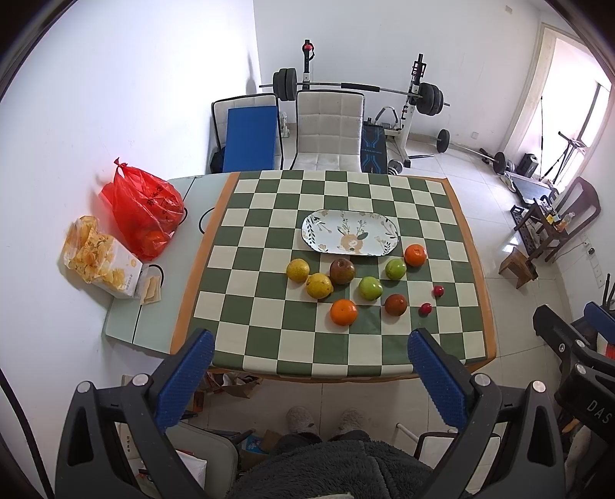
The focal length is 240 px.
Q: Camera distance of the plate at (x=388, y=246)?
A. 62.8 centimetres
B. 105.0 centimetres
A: A.
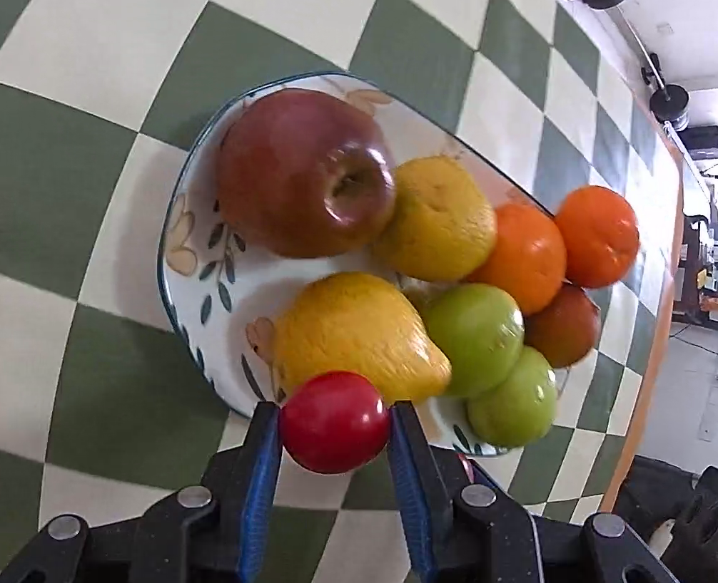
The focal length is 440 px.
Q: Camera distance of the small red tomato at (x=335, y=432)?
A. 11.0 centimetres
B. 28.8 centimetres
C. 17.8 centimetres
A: A.
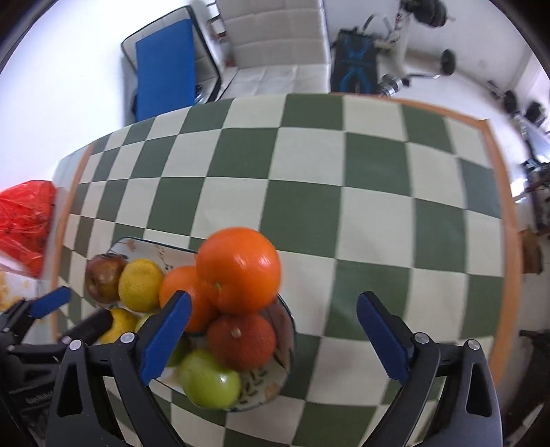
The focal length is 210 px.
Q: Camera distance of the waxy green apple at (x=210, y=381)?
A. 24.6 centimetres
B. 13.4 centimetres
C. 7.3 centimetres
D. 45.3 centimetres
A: B.
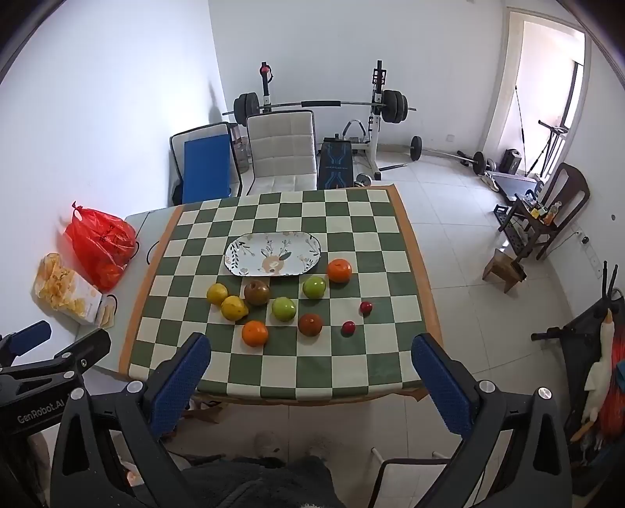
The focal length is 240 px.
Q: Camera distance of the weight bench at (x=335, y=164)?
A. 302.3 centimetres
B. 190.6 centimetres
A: B.
